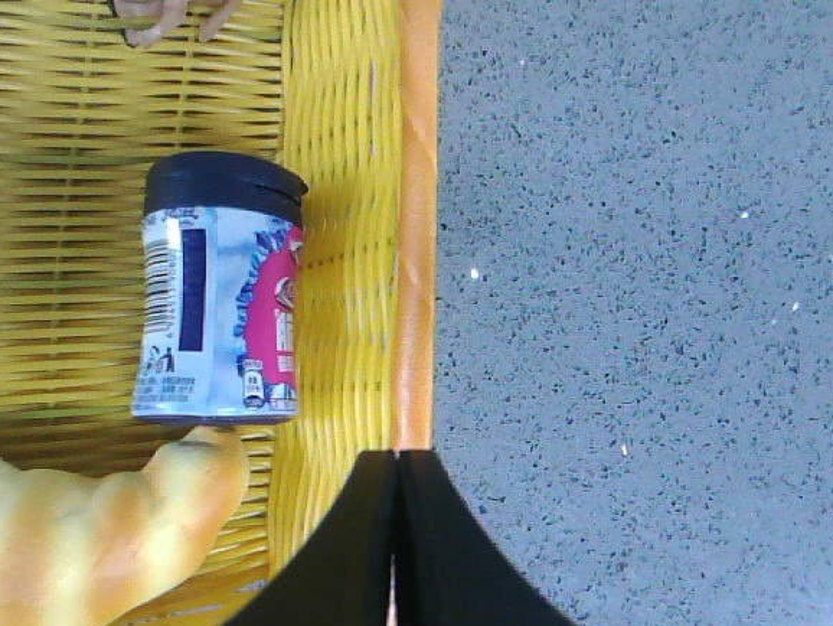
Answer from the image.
**If a grasp were aimed at the exact centre of this view, on which side of the gripper would the yellow basket at pixel (x=58, y=114) be, right or left?**
left

**For someone facing the lens head-on, which arm, right or left, could reach the yellow basket at pixel (x=58, y=114) without crossing their body?**
right

**If the robot turns its camera a little to the right, does the croissant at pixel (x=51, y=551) move toward the middle of the view?**
no

